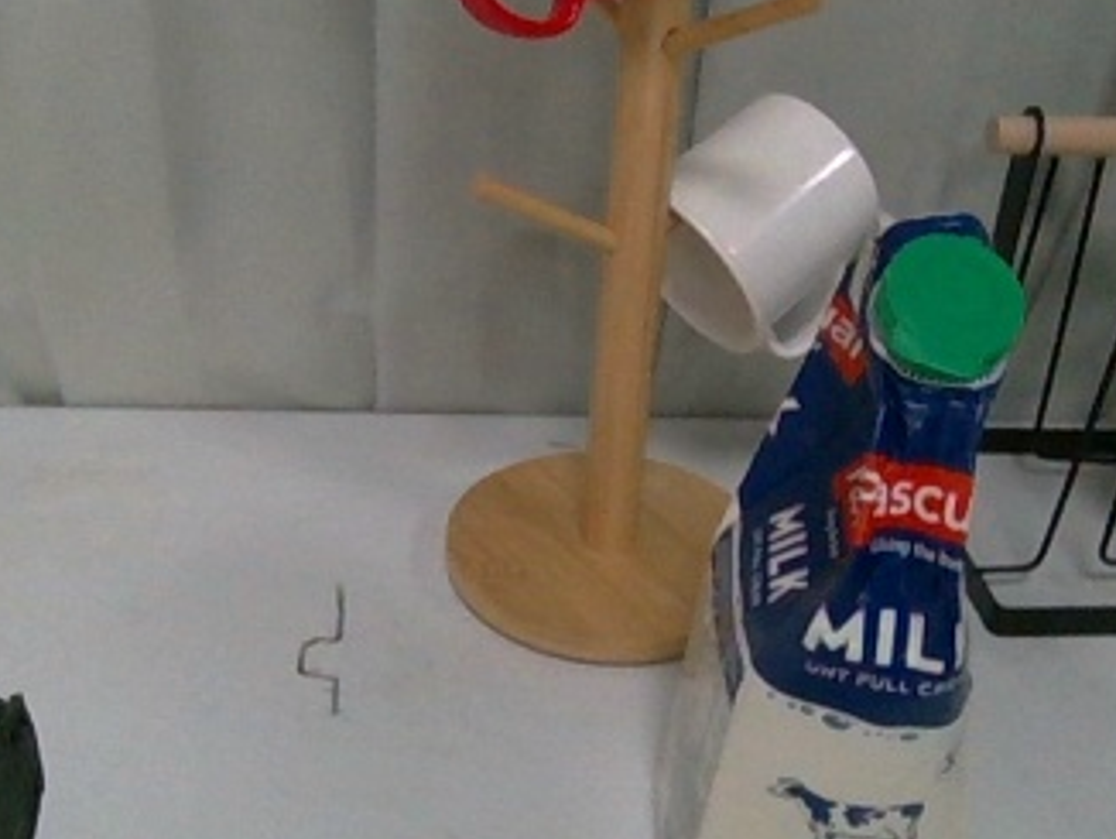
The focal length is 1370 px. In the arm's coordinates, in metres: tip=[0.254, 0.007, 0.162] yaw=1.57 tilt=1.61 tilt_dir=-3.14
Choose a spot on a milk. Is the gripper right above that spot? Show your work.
Milk: at (833, 611)
Going straight down, the gripper lands: below the image
Error right in the image: about 0.081 m
Error up in the image: about 0.169 m
Image right, in the arm's axes = (cos(yaw), sin(yaw)) = (cos(1.57), sin(1.57)) = (0.001, 1.000)
Image up, in the arm's axes = (-sin(yaw), cos(yaw)) = (-1.000, 0.001)
Move = error right * image right + error up * image up = 0.081 * (0.001, 1.000) + 0.169 * (-1.000, 0.001) = (-0.169, 0.081) m
Target = tip + move = (0.254, 0.007) + (-0.169, 0.081) = (0.085, 0.088) m
Length of the move = sqrt((-0.169)^2 + 0.081^2) = 0.187 m
Lined up (within 0.02 m)? 0.187 >= 0.02, so no
